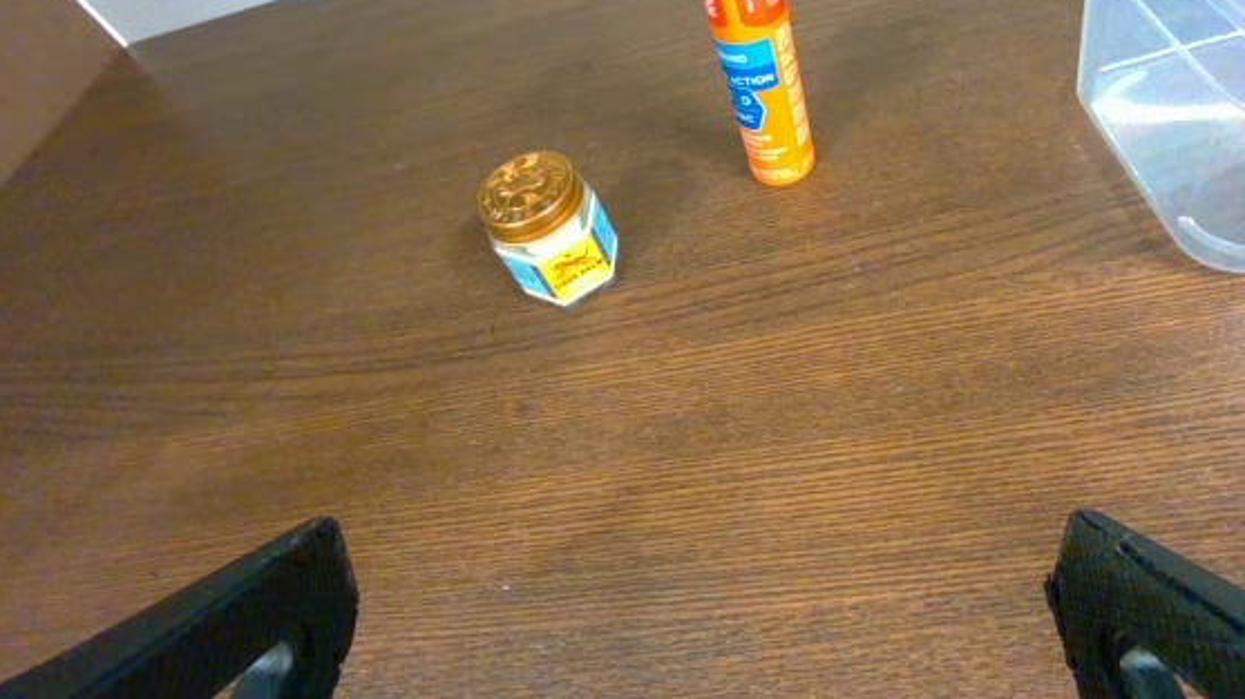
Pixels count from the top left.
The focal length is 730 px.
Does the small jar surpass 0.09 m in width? No.
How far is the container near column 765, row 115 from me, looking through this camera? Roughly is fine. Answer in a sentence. I'd estimate 0.28 m.
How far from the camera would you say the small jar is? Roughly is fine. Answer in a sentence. It's roughly 0.26 m from the lens.
